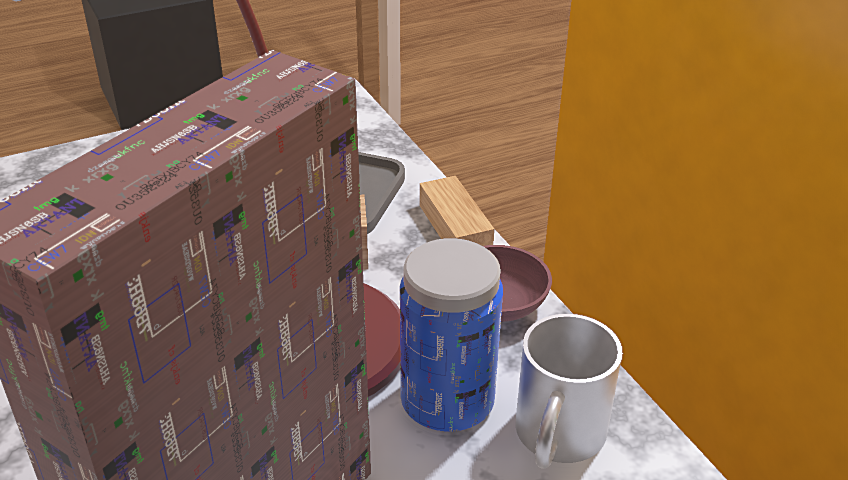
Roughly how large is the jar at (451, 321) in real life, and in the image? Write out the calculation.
Physical size ~ 14.4 cm
Opposite edges: (451, 238), (451, 430)
Size in the image = 430 - 238 = 192 px
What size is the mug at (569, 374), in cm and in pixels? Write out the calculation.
Physical size ~ 10.7 cm
Opposite edges: (561, 462), (575, 314)
Size in the image = sqrt((575 - 561)**2 + (462 - 314)**2) = 149 px
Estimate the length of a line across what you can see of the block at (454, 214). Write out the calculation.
Physical size ~ 4.4 cm
Opposite edges: (435, 229), (473, 201)
Size in the image = sqrt((473 - 435)**2 + (229 - 201)**2) = 47 px
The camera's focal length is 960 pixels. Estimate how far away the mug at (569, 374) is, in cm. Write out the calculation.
Distance = focal length * physical size / size in the image = 960 * 10.7 / 149 = 68.9 cm
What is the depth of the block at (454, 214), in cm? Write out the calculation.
Distance = focal length * physical size / size in the image = 960 * 4.4 / 47 = 89.9 cm
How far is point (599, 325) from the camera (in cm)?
69.0
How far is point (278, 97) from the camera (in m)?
0.48
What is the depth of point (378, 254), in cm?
88.7
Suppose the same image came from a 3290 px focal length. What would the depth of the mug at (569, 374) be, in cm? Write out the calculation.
Distance = focal length * physical size / size in the image = 3290 * 10.7 / 149 = 236.3 cm
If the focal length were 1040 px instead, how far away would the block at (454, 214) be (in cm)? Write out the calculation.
Distance = focal length * physical size / size in the image = 1040 * 4.4 / 47 = 97.4 cm
